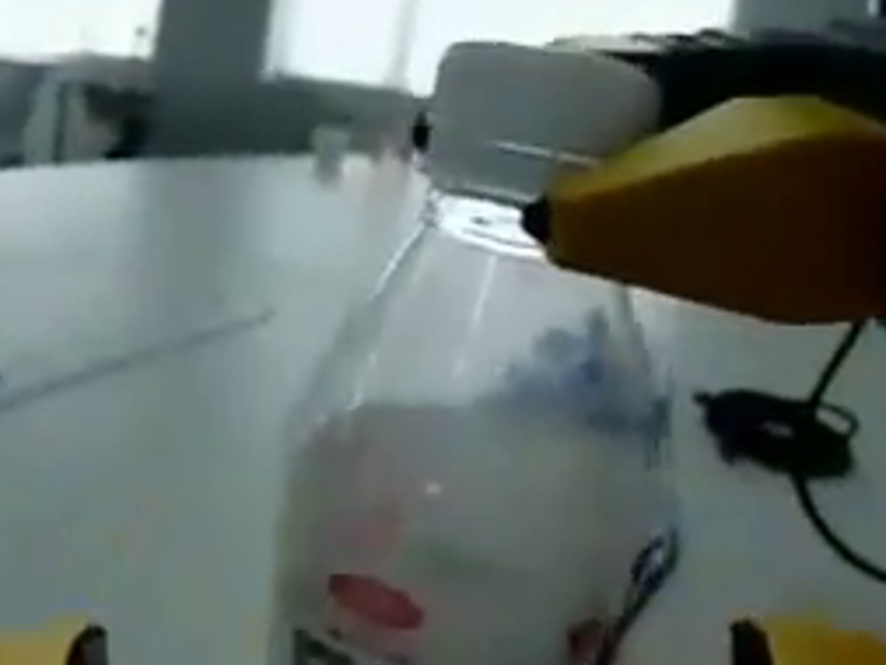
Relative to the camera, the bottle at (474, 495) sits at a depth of 9.1cm.
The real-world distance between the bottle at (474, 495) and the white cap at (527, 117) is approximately 4.6cm.
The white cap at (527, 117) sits 8.5cm from the camera.
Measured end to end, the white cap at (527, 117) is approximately 2.7cm.
